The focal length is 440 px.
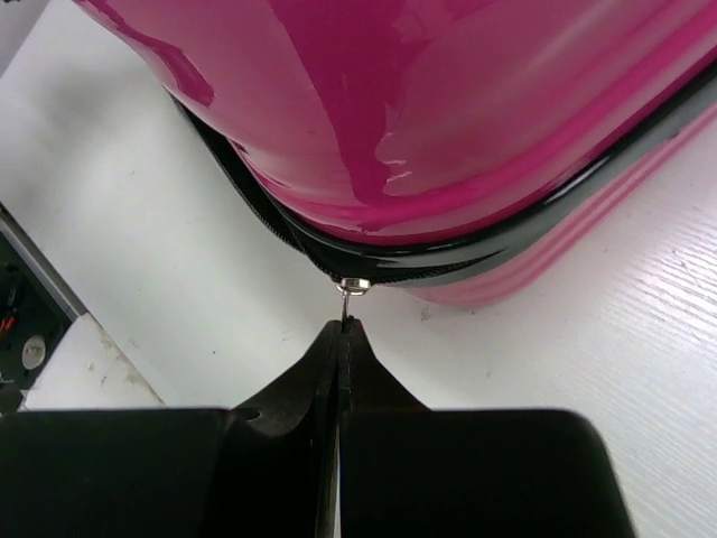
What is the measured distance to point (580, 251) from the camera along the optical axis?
0.225 metres

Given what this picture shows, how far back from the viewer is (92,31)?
0.480 m

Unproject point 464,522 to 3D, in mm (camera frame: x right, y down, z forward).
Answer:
(7, 17, 28)

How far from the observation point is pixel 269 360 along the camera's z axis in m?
0.283

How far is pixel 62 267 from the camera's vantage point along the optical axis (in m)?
0.397

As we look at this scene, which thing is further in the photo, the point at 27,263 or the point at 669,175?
the point at 27,263

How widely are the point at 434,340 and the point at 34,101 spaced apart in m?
0.526

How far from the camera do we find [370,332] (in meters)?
0.261

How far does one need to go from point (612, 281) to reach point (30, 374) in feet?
1.443

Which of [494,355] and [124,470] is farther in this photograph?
[494,355]

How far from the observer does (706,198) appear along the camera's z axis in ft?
0.686

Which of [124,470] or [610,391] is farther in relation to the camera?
[610,391]

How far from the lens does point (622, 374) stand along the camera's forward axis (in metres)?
0.204

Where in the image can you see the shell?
(448,112)

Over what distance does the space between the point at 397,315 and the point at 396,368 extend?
0.030 m

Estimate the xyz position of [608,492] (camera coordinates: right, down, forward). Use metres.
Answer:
(0.017, 0.015, 0.029)

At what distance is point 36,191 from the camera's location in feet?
1.465

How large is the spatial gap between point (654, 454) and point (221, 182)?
0.318m
